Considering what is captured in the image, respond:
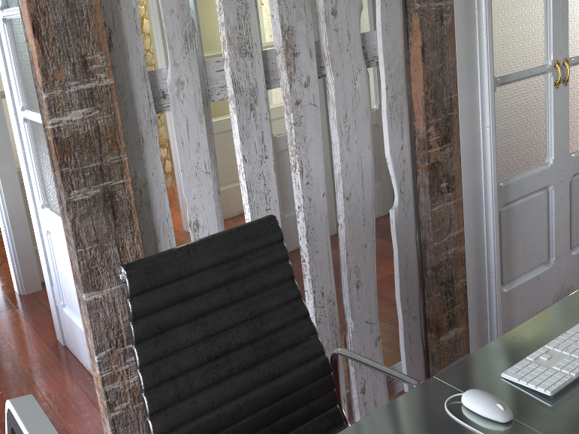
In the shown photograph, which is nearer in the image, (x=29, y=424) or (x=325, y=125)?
(x=29, y=424)

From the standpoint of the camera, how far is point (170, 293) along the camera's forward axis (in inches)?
59.4

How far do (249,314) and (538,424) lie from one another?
668mm

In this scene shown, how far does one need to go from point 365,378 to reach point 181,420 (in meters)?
1.10

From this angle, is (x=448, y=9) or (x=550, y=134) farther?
(x=550, y=134)

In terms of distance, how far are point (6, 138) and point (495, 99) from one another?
2.61 m

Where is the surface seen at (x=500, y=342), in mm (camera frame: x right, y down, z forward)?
(480, 282, 1566)

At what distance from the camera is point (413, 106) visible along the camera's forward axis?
2355 millimetres

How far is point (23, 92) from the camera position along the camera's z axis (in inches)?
110

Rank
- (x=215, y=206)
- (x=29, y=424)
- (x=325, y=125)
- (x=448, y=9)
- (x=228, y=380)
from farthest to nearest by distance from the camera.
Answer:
1. (x=325, y=125)
2. (x=448, y=9)
3. (x=215, y=206)
4. (x=228, y=380)
5. (x=29, y=424)

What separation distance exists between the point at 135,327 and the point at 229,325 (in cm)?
23

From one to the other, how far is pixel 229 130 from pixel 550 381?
3.56 metres

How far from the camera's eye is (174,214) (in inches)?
199

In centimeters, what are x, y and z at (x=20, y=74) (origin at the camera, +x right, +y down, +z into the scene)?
(-114, -60, 275)

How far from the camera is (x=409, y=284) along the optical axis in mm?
2521

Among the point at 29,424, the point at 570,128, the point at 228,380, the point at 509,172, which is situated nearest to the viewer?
the point at 29,424

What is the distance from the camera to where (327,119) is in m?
4.11

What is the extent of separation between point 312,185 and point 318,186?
0.02m

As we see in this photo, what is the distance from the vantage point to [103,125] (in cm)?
164

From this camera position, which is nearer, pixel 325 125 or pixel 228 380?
pixel 228 380

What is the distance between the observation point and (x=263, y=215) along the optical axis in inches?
80.8

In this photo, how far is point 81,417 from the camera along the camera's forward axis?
2.73 meters

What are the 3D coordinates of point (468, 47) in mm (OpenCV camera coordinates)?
(652, -614, 2391)
